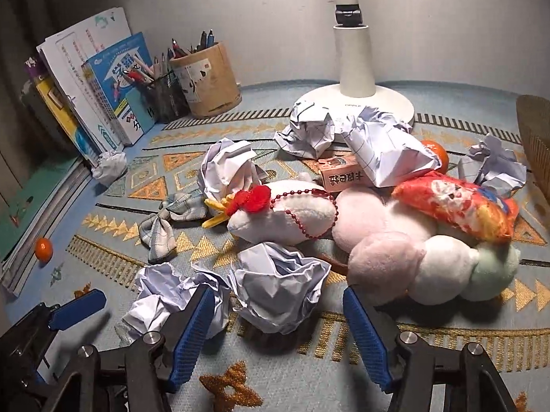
Could you tell me the width of the white plush toy, in inches?
Approximately 1.2 inches.

What is the direct line distance between the crumpled paper ball seen at x=279, y=293 and the white plush toy seen at x=285, y=218, in inches?
Approximately 1.5 inches.

How far away does the lamp sit from the point where this was shot, in inches?
Approximately 9.8 inches.

